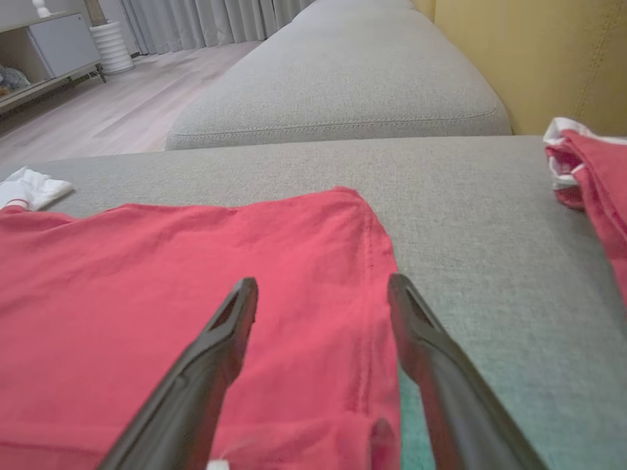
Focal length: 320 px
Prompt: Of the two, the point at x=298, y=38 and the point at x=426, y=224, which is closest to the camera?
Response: point at x=426, y=224

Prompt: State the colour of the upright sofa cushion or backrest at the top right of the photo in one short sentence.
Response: It is a mustard yellow.

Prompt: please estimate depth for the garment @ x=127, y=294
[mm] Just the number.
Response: 172

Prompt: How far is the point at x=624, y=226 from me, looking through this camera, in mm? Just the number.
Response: 129

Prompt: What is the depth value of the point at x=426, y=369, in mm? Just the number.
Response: 73

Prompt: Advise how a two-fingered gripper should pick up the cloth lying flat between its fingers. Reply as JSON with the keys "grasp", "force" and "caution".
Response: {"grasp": "pinch a raised fold or edge of the fabric between the fingertips", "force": "light but firm enough that the fabric does not slip", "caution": "avoid pinching the seat upholstery underneath, and lift slowly so the cloth does not snag"}

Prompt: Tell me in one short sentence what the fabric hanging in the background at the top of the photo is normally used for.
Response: The curtain is normally used to cover a window, blocking light and giving privacy.

